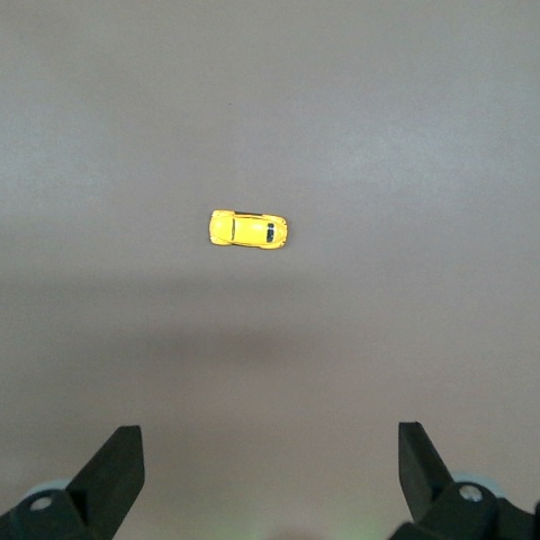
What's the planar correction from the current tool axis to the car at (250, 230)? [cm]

left 5.4 cm; up 6.6 cm

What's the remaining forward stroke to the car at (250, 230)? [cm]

43.8 cm

